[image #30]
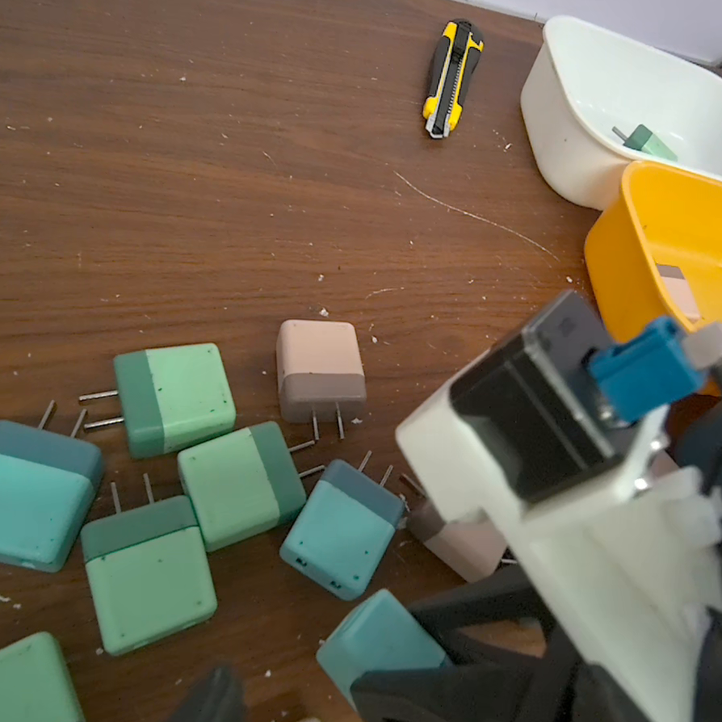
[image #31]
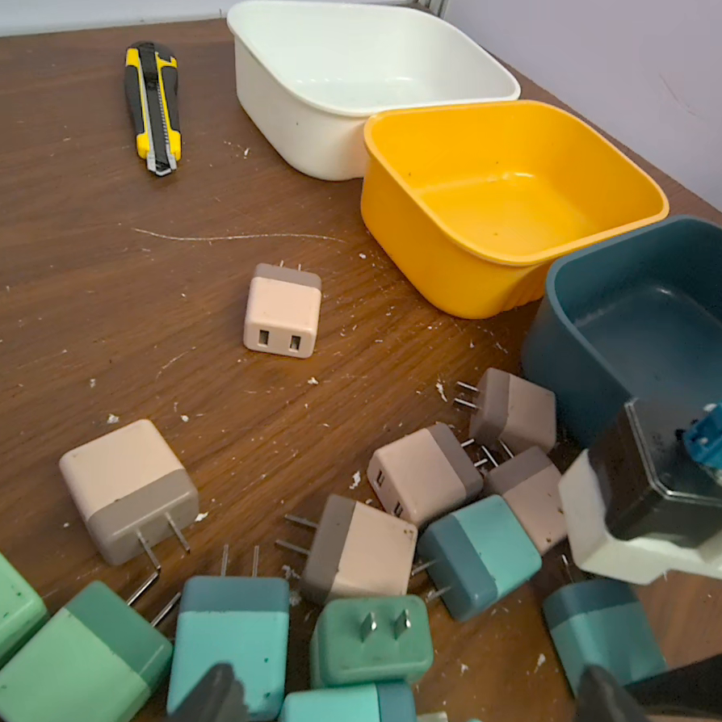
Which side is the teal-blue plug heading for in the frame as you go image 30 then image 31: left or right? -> right
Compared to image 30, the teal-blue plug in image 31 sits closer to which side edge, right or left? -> right
